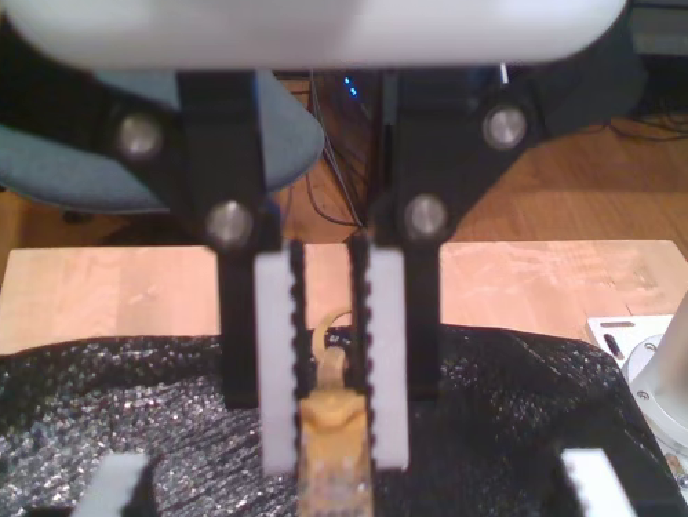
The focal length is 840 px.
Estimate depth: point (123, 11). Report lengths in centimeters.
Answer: 10.1 cm
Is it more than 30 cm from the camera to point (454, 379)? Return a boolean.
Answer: true
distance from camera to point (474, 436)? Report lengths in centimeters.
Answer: 51.0 cm
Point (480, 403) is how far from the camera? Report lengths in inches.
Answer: 20.9 in
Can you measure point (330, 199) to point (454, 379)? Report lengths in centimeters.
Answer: 161.2 cm
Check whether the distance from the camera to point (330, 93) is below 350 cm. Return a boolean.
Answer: true
